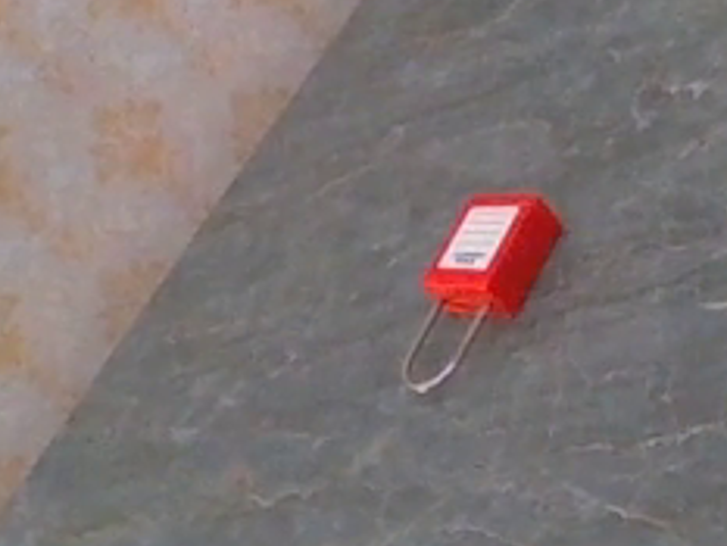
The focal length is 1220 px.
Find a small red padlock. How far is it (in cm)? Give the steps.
Pixel: (482, 279)
Opposite edges: (413, 391), (531, 193)
Span in pixels = sqrt((531 - 413)^2 + (391 - 193)^2) = 230 px
Physical span: about 8.9 cm
Depth = focal length * physical span / span in pixels = 1220 * 8.9 / 230 = 47.2 cm
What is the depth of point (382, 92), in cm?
63.2
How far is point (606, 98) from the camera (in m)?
0.511
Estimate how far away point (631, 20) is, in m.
0.532
